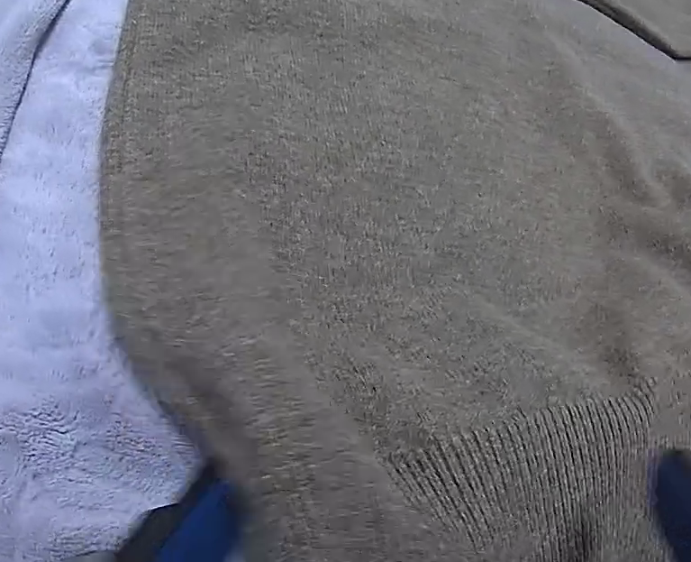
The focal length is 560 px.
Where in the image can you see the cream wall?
not in the image
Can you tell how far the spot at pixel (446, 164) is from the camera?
about 19.2 cm
